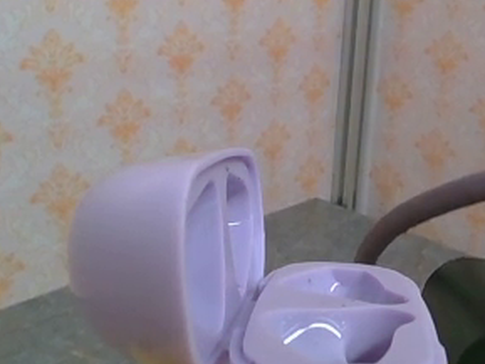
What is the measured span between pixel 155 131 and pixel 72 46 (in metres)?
0.13

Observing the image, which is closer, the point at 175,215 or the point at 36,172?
the point at 175,215

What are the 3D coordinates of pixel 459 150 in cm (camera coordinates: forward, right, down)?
(80.6, 27.3, -4.0)

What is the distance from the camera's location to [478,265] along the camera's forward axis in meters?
0.15

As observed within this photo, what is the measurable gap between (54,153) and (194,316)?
0.59 meters

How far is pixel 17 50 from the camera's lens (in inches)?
23.02

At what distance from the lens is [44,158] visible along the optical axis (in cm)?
62.8

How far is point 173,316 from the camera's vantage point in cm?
6.9

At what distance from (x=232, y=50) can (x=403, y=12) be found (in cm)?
23.9

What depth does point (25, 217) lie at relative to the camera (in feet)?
2.08

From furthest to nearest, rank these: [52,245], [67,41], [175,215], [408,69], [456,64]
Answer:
[408,69] → [456,64] → [52,245] → [67,41] → [175,215]

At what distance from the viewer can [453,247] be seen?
2.766ft

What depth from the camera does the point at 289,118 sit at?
2.761 ft

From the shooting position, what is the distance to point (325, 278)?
0.278ft

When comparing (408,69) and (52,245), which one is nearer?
(52,245)

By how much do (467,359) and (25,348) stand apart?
0.51 metres

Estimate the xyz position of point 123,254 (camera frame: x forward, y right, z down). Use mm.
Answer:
(70, -12, 7)

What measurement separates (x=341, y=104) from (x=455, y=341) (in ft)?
2.53

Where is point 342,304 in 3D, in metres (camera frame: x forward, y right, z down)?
(0.076, 0.012, 0.014)

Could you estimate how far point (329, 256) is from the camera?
0.75 meters

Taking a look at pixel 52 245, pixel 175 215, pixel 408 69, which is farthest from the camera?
pixel 408 69

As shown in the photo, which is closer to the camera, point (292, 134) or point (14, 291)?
point (14, 291)

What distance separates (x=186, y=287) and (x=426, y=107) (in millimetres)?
803
